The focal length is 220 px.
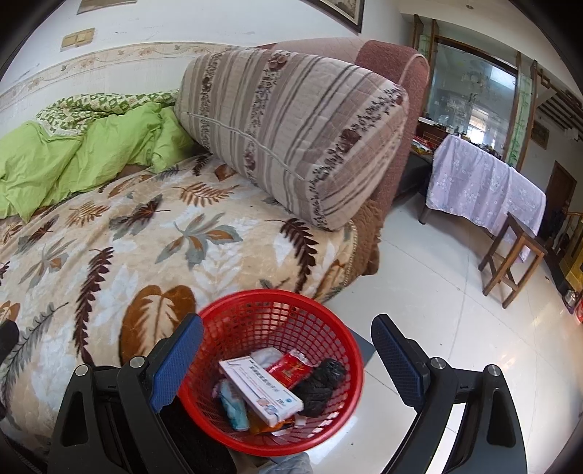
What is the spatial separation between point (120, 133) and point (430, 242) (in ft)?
5.870

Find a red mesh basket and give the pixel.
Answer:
(277, 321)

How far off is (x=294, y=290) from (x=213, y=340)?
17.0 centimetres

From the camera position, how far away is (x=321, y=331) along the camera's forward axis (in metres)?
0.288

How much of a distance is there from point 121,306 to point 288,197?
1.190 ft

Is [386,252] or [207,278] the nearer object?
[207,278]

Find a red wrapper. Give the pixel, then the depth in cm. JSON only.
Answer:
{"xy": [290, 368], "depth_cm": 29.0}

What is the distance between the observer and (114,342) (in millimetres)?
199

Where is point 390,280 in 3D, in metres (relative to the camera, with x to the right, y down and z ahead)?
(0.496, 0.138, 0.990)

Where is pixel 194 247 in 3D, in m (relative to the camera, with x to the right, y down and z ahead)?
(-0.157, -0.007, 0.353)

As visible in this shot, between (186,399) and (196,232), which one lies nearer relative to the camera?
(186,399)

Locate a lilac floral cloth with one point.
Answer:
[481,182]

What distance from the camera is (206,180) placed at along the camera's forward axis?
58.6 cm

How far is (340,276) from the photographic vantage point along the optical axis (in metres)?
0.519

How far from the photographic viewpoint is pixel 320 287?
0.470m

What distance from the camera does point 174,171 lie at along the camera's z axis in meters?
0.620

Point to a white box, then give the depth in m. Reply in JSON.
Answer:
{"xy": [261, 390], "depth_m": 0.224}

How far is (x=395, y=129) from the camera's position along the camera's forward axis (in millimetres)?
301

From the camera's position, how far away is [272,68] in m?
0.365

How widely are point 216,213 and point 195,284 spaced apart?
0.649ft

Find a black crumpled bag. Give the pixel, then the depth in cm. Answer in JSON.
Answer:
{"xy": [321, 383], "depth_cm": 23.5}

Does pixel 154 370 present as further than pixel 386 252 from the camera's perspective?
No
